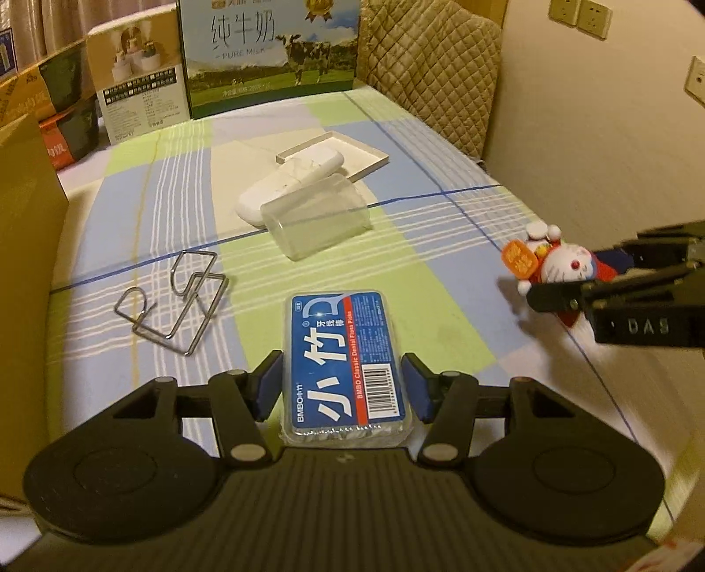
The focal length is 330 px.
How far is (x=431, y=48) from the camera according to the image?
567 mm

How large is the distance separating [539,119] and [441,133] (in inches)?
10.89

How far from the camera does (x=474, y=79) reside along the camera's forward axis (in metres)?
0.648

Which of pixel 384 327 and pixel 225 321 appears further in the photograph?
pixel 225 321

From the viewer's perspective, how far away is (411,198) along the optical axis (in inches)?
12.09

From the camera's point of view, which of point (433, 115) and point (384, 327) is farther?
point (433, 115)

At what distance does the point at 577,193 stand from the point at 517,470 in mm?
838

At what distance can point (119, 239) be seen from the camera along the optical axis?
0.250 m

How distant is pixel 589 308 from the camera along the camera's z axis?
12.8 centimetres

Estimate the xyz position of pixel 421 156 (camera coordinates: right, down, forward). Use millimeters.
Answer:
(91, -145, 364)

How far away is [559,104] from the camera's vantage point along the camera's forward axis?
592 mm

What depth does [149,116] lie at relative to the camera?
0.372 m

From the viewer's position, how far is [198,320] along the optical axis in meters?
0.206

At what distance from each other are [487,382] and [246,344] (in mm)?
154

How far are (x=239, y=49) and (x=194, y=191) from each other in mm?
245

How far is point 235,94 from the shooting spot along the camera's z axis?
41.2 cm

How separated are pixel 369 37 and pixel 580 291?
1.968 ft

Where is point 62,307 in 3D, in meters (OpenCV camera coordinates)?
(-0.236, 0.024, 0.198)

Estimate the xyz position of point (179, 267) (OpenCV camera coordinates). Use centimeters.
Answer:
(-12.9, -0.8, 23.4)

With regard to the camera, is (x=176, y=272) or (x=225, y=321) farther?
(x=176, y=272)

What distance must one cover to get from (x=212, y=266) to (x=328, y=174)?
0.137 m

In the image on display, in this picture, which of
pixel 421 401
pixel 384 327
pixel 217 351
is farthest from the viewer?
pixel 217 351

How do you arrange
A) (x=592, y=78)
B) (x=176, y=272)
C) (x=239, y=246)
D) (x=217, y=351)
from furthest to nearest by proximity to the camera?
(x=592, y=78) → (x=239, y=246) → (x=176, y=272) → (x=217, y=351)
